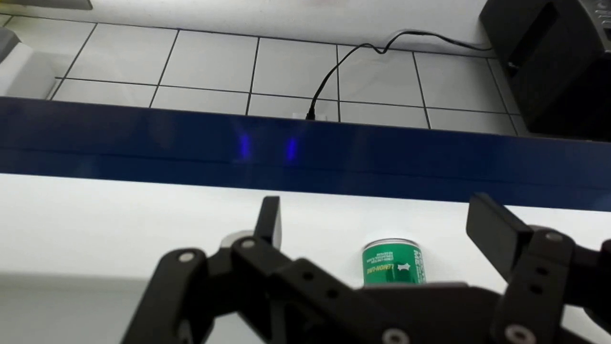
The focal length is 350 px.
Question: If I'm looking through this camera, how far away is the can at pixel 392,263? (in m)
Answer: That's 0.324 m.

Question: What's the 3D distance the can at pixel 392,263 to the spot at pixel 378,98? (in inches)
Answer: 22.0 in or so.

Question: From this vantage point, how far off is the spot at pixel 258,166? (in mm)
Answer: Maybe 273 mm.

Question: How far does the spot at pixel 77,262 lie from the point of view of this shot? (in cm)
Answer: It's about 40.1 cm away.

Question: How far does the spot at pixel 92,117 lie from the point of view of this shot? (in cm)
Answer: Around 28.2 cm.

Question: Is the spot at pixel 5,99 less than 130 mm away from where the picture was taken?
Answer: Nope.

